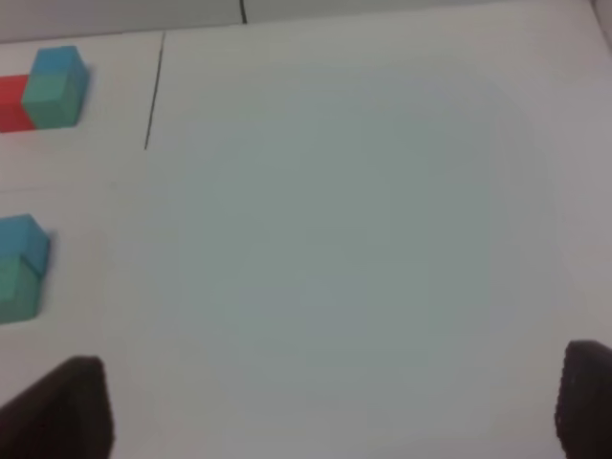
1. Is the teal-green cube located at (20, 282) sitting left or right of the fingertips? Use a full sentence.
The teal-green cube located at (20, 282) is positioned to the gripper's left.
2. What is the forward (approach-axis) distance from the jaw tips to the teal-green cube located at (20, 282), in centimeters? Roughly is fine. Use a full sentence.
Counting only the direction the gripper points, the teal-green cube located at (20, 282) is ahead of the jaw tips by 30 centimeters.
